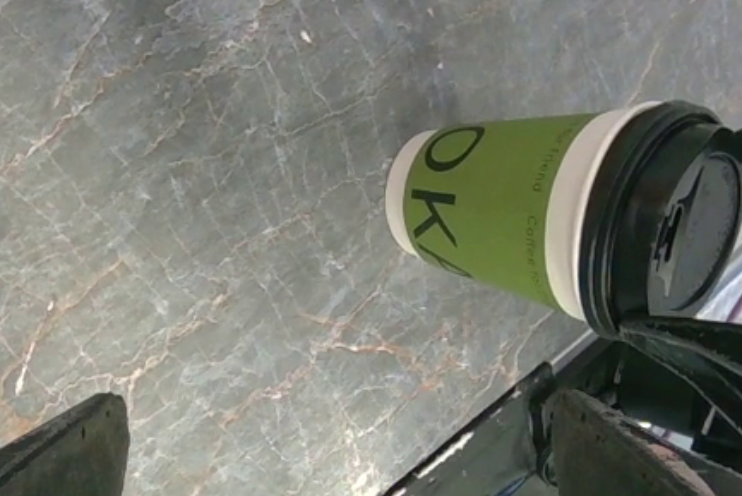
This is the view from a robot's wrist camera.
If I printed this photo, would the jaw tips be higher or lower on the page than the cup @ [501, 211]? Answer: The jaw tips are lower in the photo.
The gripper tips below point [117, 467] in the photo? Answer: No.
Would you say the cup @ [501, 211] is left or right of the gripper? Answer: Pretty sure it's right.
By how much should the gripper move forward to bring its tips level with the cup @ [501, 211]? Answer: 127 mm from the fingertips.
